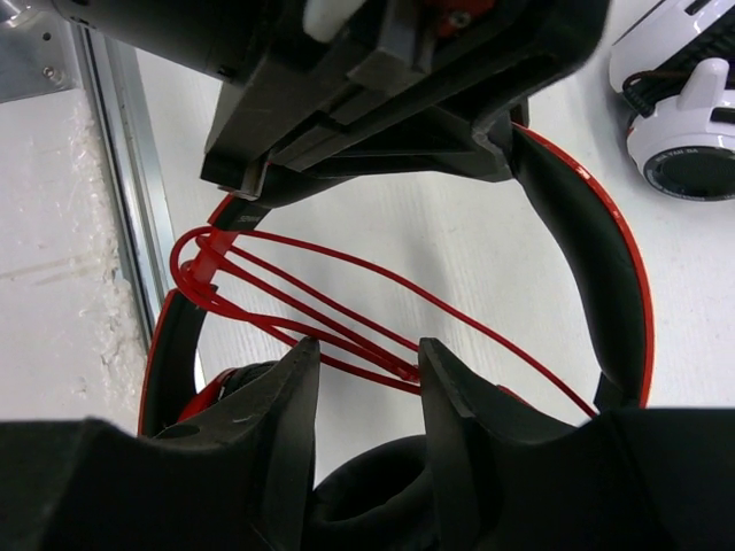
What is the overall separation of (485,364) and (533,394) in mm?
44

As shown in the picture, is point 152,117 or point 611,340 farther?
point 152,117

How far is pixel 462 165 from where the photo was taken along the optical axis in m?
0.151

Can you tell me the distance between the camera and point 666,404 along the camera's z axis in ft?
1.147

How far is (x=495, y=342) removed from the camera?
0.345 metres

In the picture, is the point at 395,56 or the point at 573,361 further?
the point at 573,361

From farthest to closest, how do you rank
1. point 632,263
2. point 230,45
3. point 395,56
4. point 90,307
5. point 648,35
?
point 90,307 → point 648,35 → point 632,263 → point 230,45 → point 395,56

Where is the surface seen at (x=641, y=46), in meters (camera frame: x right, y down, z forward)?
(0.172, -0.149, 0.286)

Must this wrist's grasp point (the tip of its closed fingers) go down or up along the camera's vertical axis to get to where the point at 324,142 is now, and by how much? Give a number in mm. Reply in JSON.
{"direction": "up", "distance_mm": 53}

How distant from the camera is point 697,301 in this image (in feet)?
1.153

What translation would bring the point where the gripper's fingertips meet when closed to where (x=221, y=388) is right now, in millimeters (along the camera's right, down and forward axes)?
(-56, 19, 24)

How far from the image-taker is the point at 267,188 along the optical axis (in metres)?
0.159

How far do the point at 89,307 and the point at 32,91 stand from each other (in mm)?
164

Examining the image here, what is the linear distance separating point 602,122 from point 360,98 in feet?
1.134

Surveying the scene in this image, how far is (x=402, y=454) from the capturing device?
0.189 m

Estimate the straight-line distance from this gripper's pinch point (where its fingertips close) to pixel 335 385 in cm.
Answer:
20.2

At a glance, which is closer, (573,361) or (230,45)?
(230,45)

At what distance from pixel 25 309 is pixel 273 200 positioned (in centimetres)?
27.9

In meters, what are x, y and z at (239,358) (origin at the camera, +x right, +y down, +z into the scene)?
(-0.101, 0.060, 0.339)

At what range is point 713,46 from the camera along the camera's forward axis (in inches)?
10.39

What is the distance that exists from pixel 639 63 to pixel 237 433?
335mm

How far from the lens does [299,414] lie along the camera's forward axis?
114mm

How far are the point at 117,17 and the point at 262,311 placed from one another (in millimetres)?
280

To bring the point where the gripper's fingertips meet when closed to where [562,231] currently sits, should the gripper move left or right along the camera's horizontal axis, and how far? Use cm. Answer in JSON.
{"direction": "right", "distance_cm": 6.4}

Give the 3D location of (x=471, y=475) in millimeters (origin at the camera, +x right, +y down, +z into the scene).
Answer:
(17, 34, 77)

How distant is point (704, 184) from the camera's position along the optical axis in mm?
303

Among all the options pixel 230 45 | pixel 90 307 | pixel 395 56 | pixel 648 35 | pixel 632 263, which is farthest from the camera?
pixel 90 307
